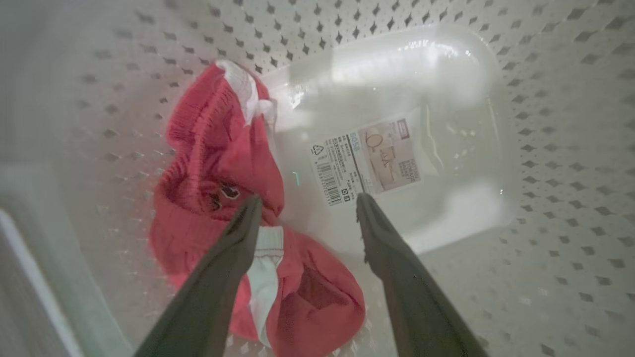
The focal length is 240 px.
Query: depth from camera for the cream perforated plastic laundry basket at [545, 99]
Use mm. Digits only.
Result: 144
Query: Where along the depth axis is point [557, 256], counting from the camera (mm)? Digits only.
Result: 151
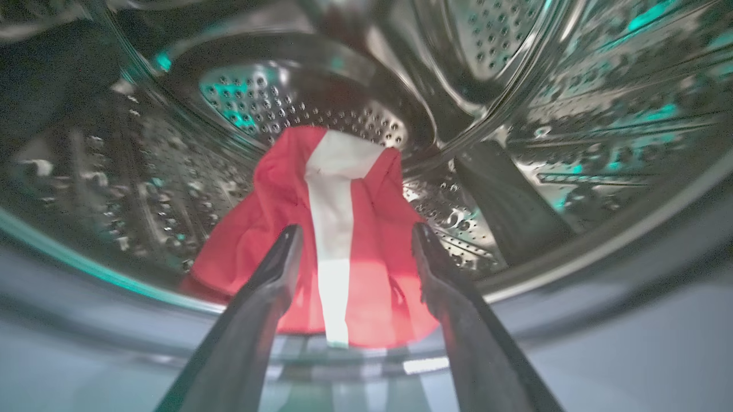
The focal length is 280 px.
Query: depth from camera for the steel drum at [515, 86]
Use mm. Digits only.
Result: 366
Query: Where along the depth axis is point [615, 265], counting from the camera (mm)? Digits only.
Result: 127
